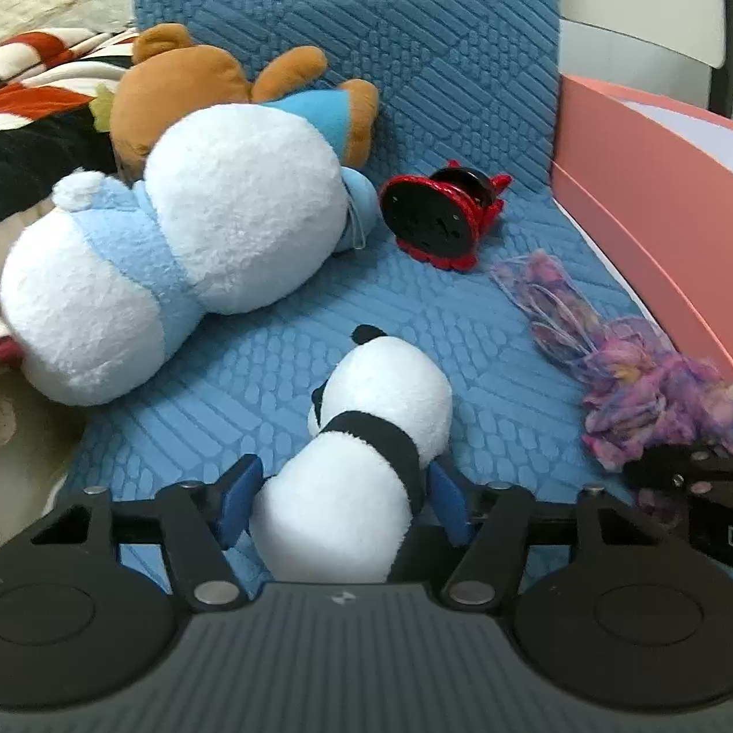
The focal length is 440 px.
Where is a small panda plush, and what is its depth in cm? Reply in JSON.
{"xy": [334, 515], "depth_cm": 11.9}
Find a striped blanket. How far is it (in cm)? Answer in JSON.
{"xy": [43, 84], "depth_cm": 26.2}
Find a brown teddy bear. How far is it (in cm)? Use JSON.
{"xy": [177, 77], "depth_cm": 21.7}
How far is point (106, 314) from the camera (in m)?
0.18
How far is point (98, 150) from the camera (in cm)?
26.1
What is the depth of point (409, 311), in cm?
26.7
